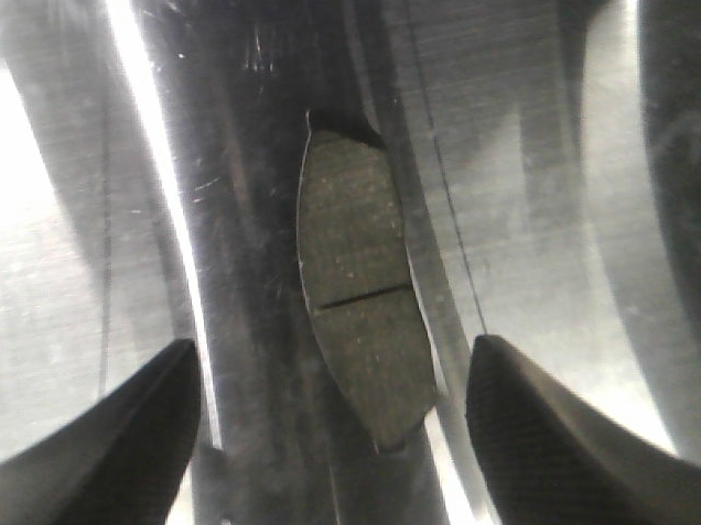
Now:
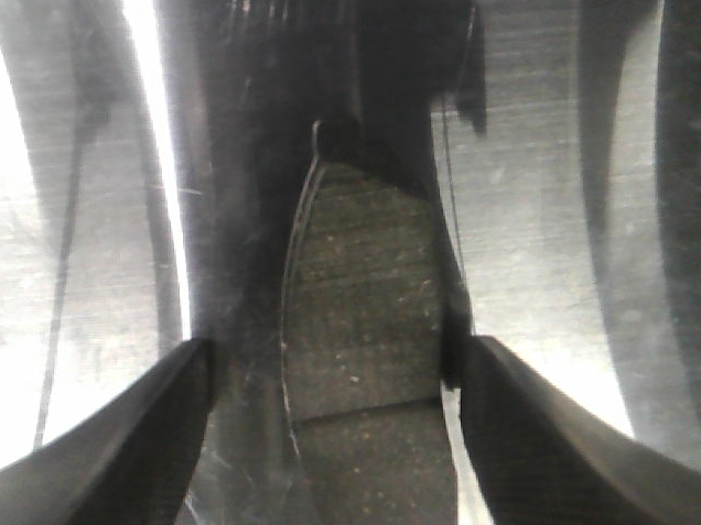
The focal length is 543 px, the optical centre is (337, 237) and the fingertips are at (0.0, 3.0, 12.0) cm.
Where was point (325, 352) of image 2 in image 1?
[328, 258]
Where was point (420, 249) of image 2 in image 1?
[383, 182]
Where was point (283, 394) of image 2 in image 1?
[304, 298]
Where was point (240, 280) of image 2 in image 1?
[267, 222]
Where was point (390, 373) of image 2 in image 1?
[374, 269]
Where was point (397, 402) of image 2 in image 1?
[381, 289]
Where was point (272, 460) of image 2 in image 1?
[301, 351]
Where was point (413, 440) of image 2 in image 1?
[395, 316]
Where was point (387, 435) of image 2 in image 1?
[377, 313]
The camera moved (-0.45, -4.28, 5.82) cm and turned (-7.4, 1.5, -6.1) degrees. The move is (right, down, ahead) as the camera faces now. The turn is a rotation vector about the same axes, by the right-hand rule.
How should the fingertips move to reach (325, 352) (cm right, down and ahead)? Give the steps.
Same point in image 1: (328, 258)
Lens distortion: small
With the camera's turn undone = (328, 258) rotated by (7.4, -1.5, 6.1) degrees = (315, 186)
Shift in y = 186 − 352 = -166 px
Pixels from centre = 186 − 237 = -51 px
Depth = (focal length × move down − pixels from centre × move ahead) ÷ shift = (543 × (-4.28) − (-51) × 5.82) ÷ (-166) = (-2324.04 − (-296.82)) ÷ (-166) = -2027.22 ÷ (-166) = 12.2 cm
Right of the camera = (x − centre x) × depth ÷ focal length = (325 − 337) × 12.2 ÷ 543 = -0.3 cm
Down from the camera = (y − centre y) × depth ÷ focal length = (352 − 237) × 12.2 ÷ 543 = 2.6 cm
Offset = (right, down, depth) − fingertips = (-0.3, 2.6, 12.2) − (0.0, 3.0, 12.0) = (-0.3, -0.4, 0.2) cm
Between the fingers? yes
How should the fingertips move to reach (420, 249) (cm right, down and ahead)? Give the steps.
Same point in image 1: (383, 182)
Lens distortion: small
With the camera's turn undone = (383, 182) rotated by (7.4, -1.5, 6.1) degrees = (379, 115)
Shift in y = 115 − 249 = -134 px
Pixels from centre = 115 − 237 = -122 px
Depth = (focal length × move down − pixels from centre × move ahead) ÷ shift = (543 × (-4.28) − (-122) × 5.82) ÷ (-134) = (-2324.04 − (-710.04)) ÷ (-134) = -1614 ÷ (-134) = 12.0 cm
Right of the camera = (x − centre x) × depth ÷ focal length = (420 − 337) × 12.0 ÷ 543 = 1.8 cm
Down from the camera = (y − centre y) × depth ÷ focal length = (249 − 237) × 12.0 ÷ 543 = 0.3 cm
Offset = (right, down, depth) − fingertips = (1.8, 0.3, 12.0) − (0.0, 3.0, 12.0) = (1.8, -2.7, 0.0) cm
Between the fingers? no
